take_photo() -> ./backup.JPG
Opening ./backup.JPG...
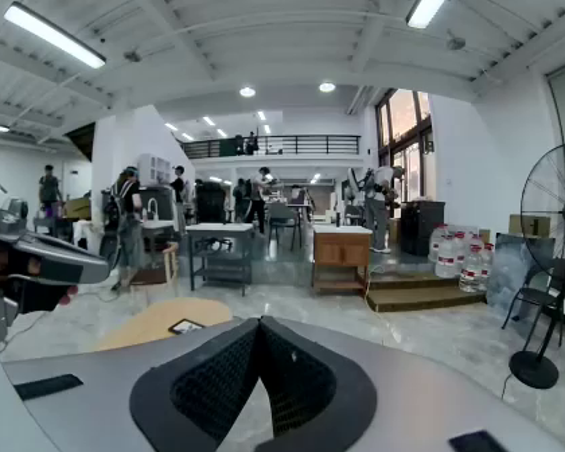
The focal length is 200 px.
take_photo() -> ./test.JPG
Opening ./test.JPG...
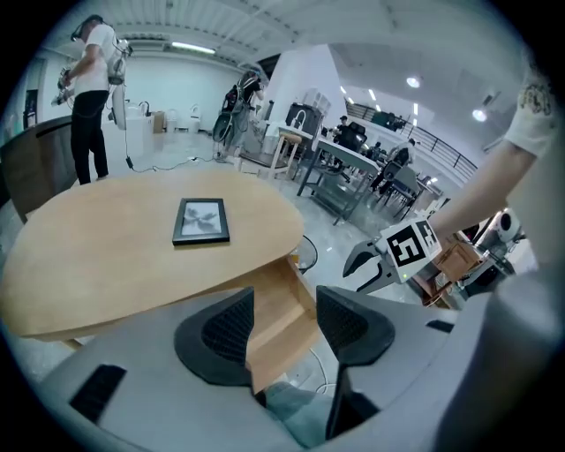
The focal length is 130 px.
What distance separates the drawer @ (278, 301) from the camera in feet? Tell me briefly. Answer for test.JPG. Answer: It's 1.0 ft away.
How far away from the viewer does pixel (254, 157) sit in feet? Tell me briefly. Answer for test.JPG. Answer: I'd estimate 3.3 ft.
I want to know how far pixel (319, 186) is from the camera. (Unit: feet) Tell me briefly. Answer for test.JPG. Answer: That's 6.3 ft.
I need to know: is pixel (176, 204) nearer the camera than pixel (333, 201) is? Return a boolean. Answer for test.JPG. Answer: True
